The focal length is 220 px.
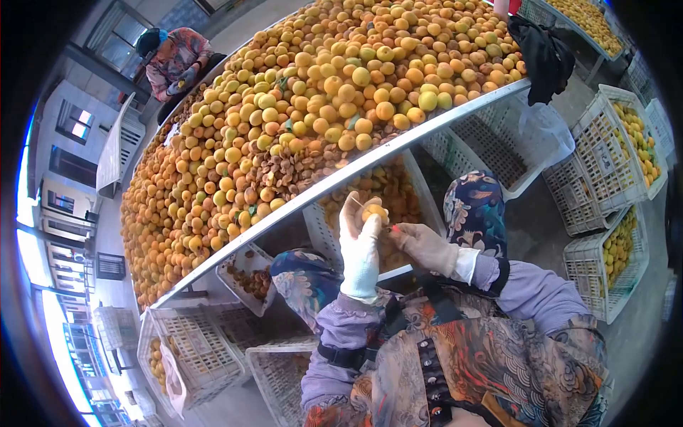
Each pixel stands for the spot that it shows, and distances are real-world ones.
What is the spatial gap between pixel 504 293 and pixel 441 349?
5.22 inches

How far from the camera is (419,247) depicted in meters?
0.313

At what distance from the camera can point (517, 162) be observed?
0.751m

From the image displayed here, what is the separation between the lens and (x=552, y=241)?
664 millimetres

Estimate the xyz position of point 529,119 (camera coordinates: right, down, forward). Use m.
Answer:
(0.645, -0.357, 0.526)

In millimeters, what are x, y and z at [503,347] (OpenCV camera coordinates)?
(192, 161, 187)

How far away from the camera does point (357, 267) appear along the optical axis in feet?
1.029

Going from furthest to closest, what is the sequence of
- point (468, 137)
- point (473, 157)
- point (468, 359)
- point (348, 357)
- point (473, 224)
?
point (468, 137) → point (473, 157) → point (473, 224) → point (348, 357) → point (468, 359)

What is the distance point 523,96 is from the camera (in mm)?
499

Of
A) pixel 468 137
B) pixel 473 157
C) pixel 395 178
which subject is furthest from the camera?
pixel 468 137

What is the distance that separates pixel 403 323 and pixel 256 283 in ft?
2.595

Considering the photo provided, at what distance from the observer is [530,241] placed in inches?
28.83

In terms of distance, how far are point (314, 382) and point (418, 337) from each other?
177mm

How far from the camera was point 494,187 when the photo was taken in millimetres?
342

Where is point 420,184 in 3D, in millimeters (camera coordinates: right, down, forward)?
(195, -97, 584)

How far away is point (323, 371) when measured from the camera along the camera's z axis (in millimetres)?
283

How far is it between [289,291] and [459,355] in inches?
13.11

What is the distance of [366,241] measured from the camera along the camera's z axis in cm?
31.5

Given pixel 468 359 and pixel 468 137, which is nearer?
pixel 468 359

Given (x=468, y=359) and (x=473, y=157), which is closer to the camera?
(x=468, y=359)

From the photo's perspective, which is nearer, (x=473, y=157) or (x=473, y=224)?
(x=473, y=224)

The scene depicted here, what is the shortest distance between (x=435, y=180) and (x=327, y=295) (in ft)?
2.180

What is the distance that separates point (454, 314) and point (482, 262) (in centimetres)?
10.1
